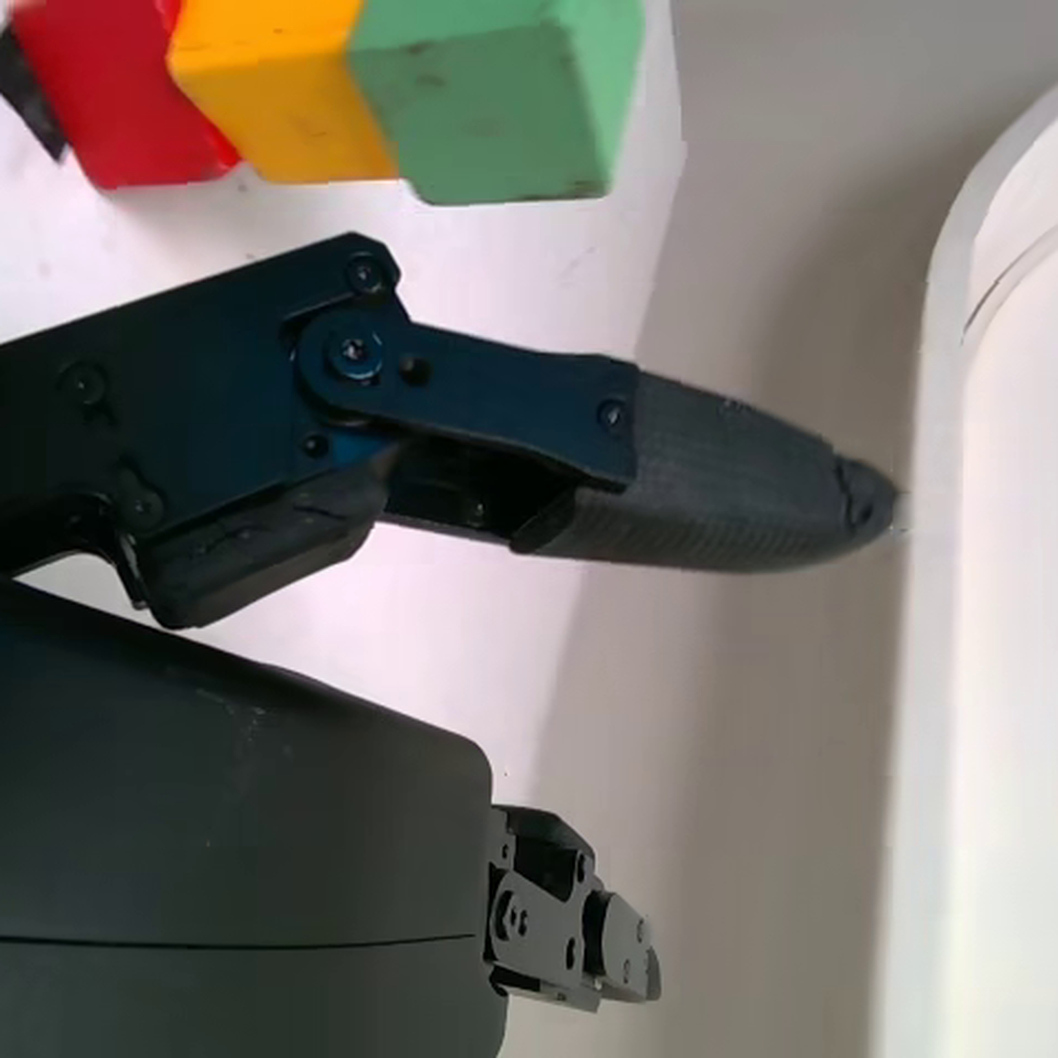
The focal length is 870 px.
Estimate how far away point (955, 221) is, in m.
0.902
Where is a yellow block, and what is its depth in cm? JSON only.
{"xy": [258, 65], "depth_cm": 19.1}
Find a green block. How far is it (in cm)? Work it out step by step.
Pixel: (499, 98)
Edge pixels: (369, 102), (629, 102)
Size in pixels = 629 − 369 = 260 px
True size ≈ 5.8 cm
Depth = focal length × true size ÷ size in pixels = 870 × 5.8 ÷ 260 = 19.4 cm
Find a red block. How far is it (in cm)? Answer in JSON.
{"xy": [98, 54], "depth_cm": 21.0}
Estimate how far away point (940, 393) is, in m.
0.837
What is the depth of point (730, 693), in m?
0.897
